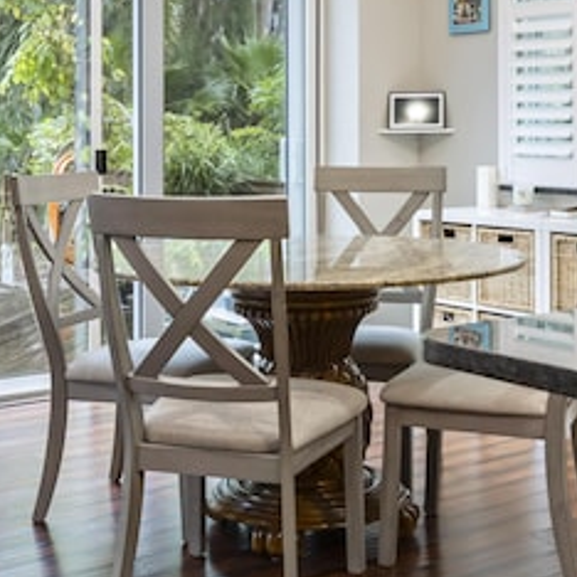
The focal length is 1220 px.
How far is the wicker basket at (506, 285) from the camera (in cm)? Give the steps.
Edge pixels: (505, 228), (505, 310)
True span ≈ 33.4 cm
Span in the image = 310 - 228 = 82 px
Distance from the camera = focal length · true span / span in the image = 1220 · 33.4 / 82 = 496.9 cm
